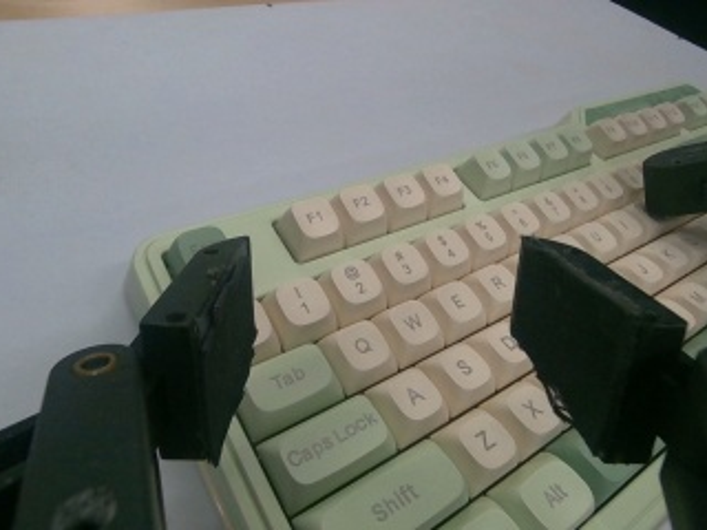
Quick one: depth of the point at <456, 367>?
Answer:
The camera is 0.138 m from the point at <456, 367>.
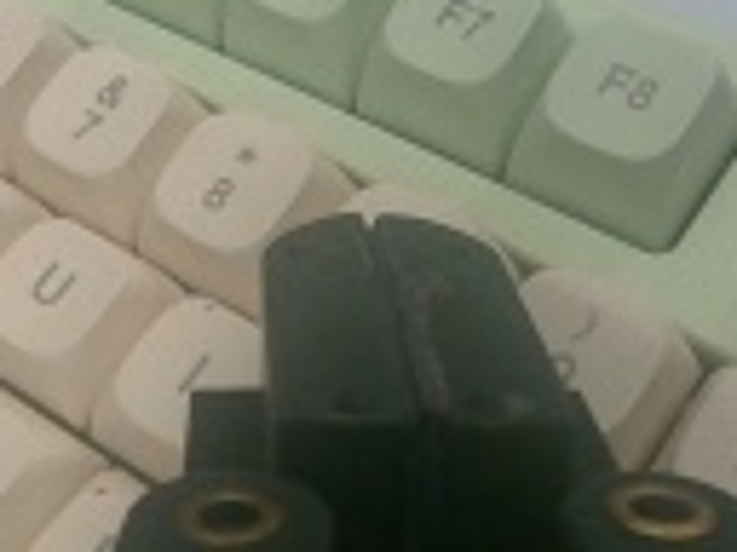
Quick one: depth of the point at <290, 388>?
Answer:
The camera is 0.081 m from the point at <290, 388>.
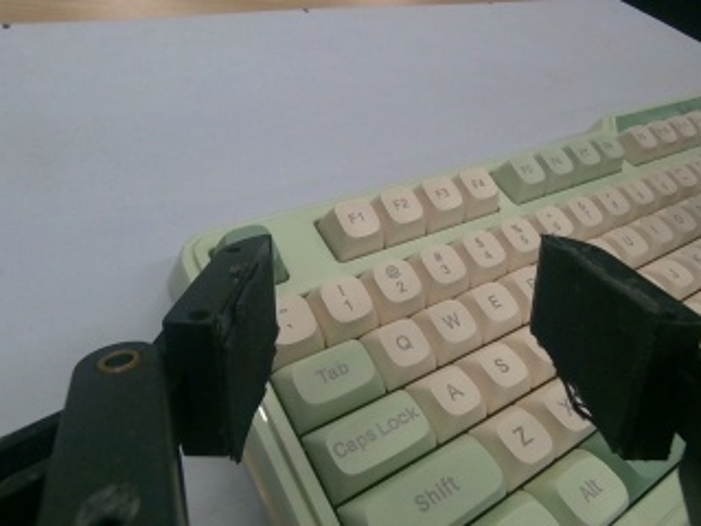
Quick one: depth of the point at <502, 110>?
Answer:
The camera is 0.312 m from the point at <502, 110>.
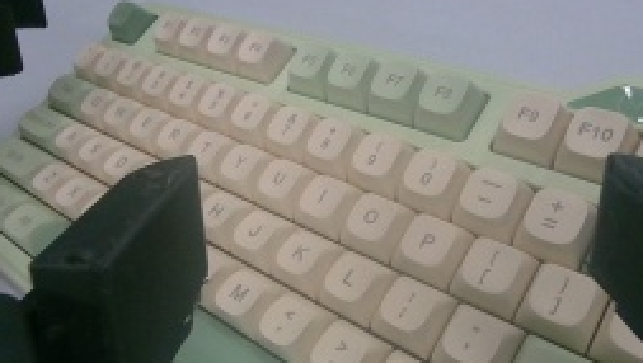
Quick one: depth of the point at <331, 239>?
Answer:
The camera is 0.168 m from the point at <331, 239>.
